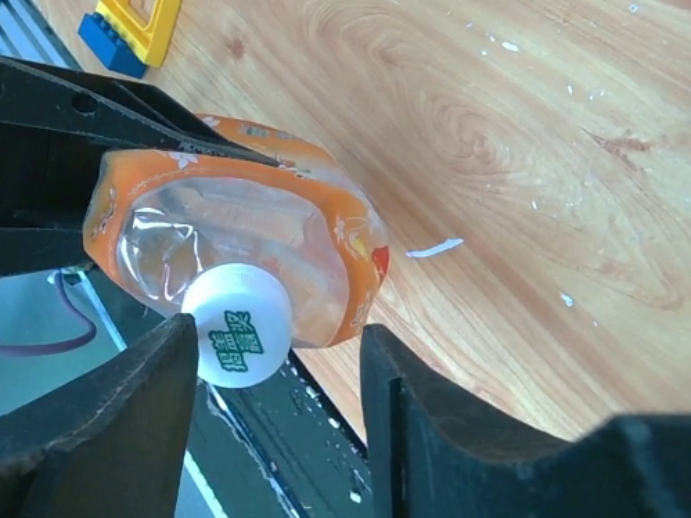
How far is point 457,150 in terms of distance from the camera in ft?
1.019

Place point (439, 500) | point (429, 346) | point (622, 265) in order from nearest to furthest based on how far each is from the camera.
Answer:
point (439, 500) < point (622, 265) < point (429, 346)

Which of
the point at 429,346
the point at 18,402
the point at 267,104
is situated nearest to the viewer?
the point at 429,346

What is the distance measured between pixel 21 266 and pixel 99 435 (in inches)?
6.37

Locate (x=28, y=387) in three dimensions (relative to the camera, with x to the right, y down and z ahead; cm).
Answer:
(-31.7, 12.8, 56.9)

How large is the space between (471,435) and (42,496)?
5.1cm

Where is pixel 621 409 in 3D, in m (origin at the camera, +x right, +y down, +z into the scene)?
(0.117, 0.064, 0.263)

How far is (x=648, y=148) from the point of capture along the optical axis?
260mm

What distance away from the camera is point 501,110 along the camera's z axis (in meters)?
0.297

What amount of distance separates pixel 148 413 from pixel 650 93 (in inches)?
9.69

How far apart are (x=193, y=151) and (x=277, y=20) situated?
19.7 centimetres

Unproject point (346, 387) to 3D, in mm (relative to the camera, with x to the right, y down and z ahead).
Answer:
(0, 74, 347)

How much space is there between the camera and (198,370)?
0.153m

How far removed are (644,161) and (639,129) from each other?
14 millimetres

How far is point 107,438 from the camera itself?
0.081 m

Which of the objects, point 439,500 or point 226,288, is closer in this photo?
point 439,500

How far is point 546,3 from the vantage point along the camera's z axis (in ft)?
0.937

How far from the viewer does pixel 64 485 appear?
0.221 ft

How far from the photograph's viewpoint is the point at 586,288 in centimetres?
27.3

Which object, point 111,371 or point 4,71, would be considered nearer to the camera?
point 111,371

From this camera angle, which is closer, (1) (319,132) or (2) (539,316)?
(2) (539,316)

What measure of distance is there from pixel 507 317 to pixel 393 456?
0.213 meters

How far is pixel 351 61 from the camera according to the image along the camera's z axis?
352mm
